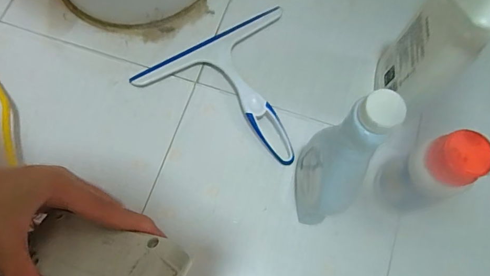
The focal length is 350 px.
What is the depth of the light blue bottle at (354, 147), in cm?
34.7
